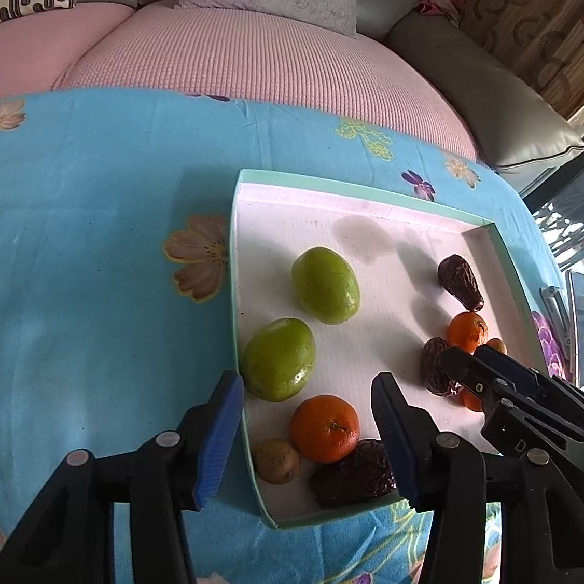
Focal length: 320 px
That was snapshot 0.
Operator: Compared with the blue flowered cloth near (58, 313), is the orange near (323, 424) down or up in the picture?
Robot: Down
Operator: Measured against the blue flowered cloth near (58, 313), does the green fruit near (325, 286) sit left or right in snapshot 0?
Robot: Right
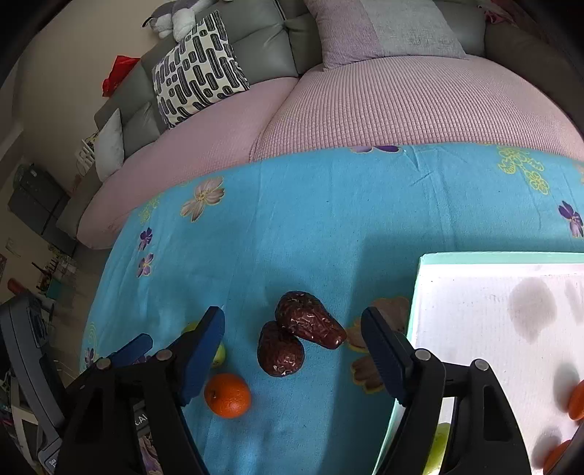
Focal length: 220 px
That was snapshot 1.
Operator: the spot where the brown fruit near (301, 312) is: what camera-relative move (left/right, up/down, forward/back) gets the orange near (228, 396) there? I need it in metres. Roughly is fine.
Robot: 0.05 metres right, 0.07 metres up, 0.01 metres forward
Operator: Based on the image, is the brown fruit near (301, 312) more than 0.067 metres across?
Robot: No
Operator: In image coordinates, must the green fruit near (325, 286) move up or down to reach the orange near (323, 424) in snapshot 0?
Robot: Down
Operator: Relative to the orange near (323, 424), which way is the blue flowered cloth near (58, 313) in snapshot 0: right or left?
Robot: Left
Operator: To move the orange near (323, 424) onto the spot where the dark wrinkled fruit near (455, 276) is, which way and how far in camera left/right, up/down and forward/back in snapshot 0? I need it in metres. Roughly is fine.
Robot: 0.12 metres right, 0.08 metres up, 0.10 metres forward
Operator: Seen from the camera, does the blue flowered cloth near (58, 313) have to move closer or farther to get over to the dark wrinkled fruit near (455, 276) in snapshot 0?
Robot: Farther
